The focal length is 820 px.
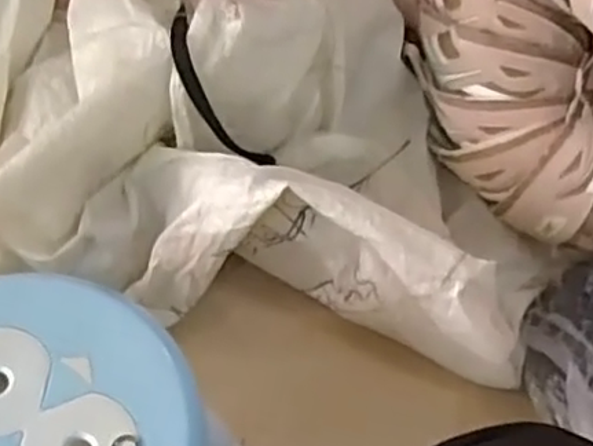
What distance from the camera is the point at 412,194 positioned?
0.829 meters

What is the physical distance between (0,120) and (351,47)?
0.335 m

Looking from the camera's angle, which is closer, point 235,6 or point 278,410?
point 235,6

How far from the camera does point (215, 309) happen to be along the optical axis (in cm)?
76.5

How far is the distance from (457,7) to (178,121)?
321mm

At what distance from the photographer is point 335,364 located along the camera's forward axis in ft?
2.601

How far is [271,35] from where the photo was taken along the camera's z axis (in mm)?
668

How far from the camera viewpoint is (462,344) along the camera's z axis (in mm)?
685

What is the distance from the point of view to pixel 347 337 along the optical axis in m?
0.788

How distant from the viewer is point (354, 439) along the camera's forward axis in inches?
31.39

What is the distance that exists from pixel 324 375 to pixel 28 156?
35.4 centimetres

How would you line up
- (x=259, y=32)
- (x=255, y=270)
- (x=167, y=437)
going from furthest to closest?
1. (x=255, y=270)
2. (x=259, y=32)
3. (x=167, y=437)

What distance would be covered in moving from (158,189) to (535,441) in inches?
16.94

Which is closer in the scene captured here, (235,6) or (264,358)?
(235,6)

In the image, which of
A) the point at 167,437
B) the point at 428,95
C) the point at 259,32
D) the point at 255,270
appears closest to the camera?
the point at 167,437

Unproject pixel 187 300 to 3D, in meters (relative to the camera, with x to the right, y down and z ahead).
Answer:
(-0.098, 0.070, 0.728)

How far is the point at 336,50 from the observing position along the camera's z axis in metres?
0.756

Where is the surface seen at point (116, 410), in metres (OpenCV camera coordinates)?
(-0.117, 0.122, 0.522)

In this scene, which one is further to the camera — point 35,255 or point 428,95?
point 428,95

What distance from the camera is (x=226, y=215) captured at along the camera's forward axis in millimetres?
636

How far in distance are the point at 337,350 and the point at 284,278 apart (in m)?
0.093

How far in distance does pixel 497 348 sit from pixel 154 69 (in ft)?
1.205

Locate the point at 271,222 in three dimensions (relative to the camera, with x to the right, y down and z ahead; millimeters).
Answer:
(-21, -1, 684)
